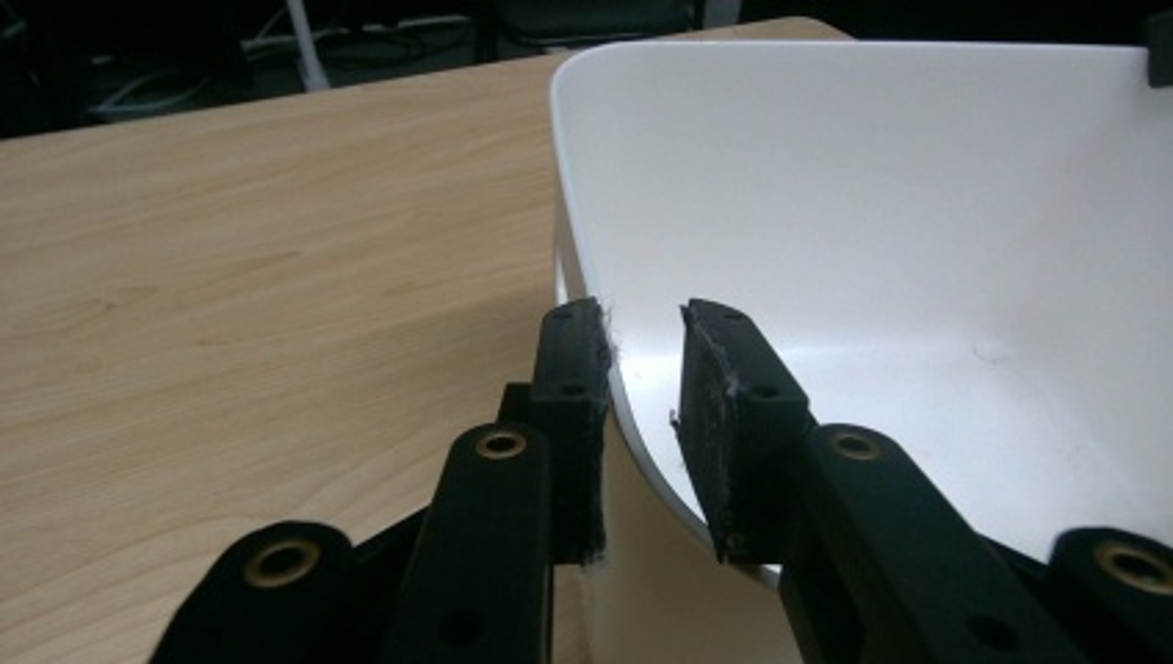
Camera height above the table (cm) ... 22
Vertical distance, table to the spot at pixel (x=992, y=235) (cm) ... 6
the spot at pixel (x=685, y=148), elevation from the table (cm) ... 11
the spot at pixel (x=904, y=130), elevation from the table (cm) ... 11
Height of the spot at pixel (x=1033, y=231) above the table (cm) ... 7
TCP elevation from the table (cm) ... 14
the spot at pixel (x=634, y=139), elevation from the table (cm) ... 11
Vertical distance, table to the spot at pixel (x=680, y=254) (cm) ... 6
